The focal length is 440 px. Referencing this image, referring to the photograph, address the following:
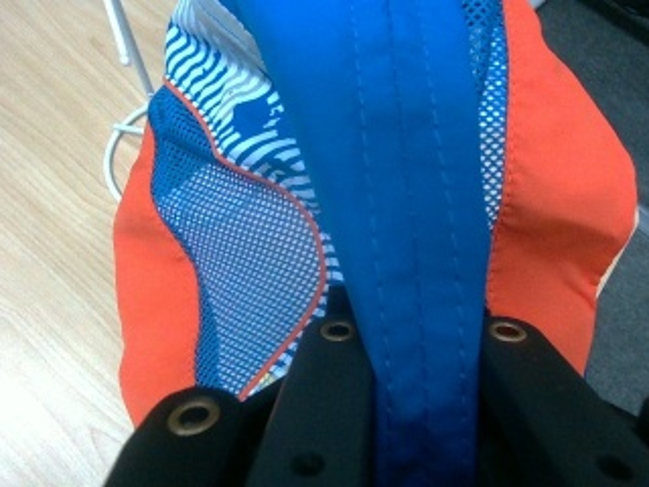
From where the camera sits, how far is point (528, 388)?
6.1cm

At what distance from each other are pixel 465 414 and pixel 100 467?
0.32m

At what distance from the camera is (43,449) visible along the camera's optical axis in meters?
0.31

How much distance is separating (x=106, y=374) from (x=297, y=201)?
28.3cm

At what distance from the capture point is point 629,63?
1.40 m

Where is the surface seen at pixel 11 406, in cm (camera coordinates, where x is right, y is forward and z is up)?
(-21.5, 31.6, -11.3)

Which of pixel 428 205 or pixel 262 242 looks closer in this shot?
pixel 428 205

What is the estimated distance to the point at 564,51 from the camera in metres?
1.39

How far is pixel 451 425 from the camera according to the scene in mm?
71

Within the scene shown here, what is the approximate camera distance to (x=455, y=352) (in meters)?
0.07

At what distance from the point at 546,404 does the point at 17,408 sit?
36.5cm

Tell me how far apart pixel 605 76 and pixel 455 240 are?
1654 mm

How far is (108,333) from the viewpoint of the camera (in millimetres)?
340

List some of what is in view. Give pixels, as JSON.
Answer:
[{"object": "cap", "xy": [410, 183]}]

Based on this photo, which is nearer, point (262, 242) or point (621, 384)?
point (262, 242)

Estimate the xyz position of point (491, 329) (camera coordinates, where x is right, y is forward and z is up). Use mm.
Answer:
(30, 78, -16)

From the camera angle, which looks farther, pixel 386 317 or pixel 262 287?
pixel 262 287

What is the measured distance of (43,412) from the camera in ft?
1.04
